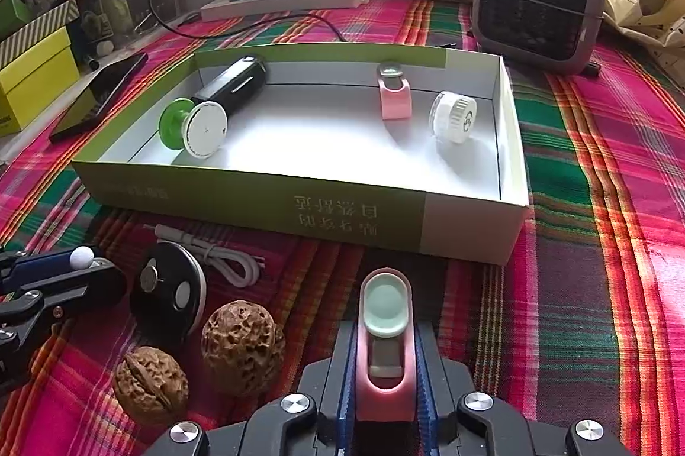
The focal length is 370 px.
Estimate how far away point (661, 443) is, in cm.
9.2
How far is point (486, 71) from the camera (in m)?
0.217
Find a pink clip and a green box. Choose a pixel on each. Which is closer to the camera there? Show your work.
Pink clip: pixel (388, 398), depth ≈ 9.8 cm
Green box: pixel (309, 160), depth ≈ 19.3 cm
Depths: 9.8 < 19.3
Closer: pink clip
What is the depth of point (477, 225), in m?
0.131
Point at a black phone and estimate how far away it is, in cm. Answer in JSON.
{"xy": [109, 83], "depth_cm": 29.5}
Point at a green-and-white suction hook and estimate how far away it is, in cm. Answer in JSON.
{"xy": [187, 126], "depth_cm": 17.5}
